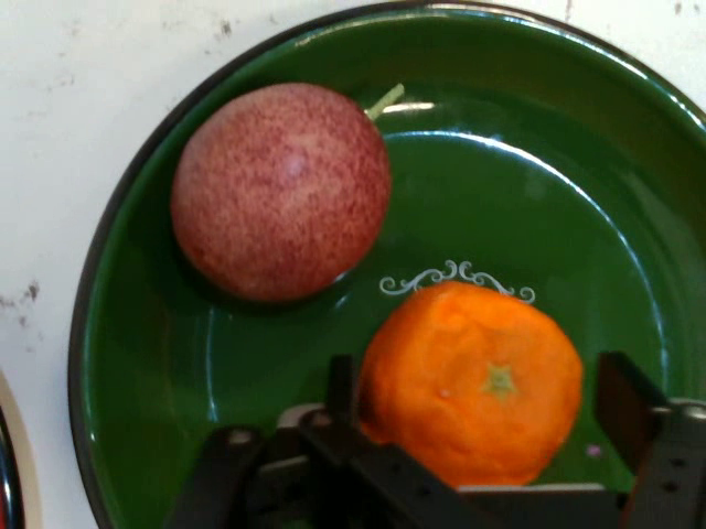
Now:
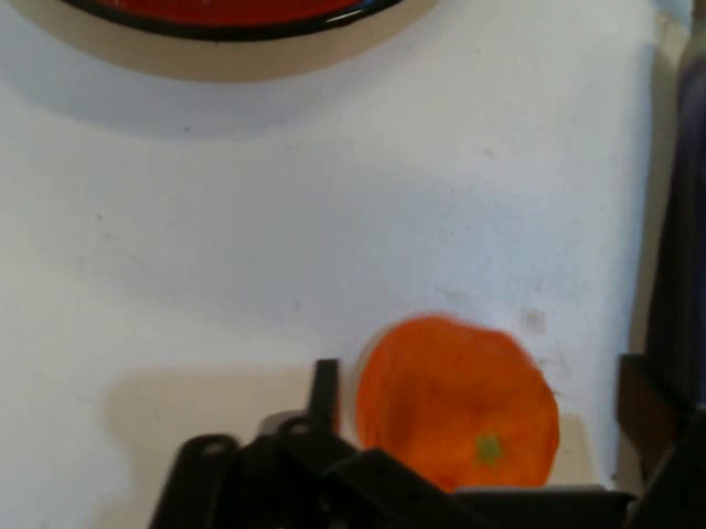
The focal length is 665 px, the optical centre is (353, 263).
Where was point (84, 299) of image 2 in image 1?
out of view
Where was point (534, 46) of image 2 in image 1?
out of view
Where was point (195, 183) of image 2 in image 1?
out of view
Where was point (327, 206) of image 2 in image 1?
out of view
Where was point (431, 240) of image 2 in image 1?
out of view
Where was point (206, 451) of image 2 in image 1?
on the gripper
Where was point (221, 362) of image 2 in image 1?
out of view
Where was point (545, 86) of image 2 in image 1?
out of view
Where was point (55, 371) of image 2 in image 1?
out of view
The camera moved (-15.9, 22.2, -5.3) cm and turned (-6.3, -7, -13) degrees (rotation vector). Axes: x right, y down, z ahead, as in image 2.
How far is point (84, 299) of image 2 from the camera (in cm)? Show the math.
Same point in image 1: out of view, so can't triangulate
Estimated depth ≈ 24.9 cm
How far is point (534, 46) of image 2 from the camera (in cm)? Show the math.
Same point in image 1: out of view, so can't triangulate
Estimated depth ≈ 26.3 cm
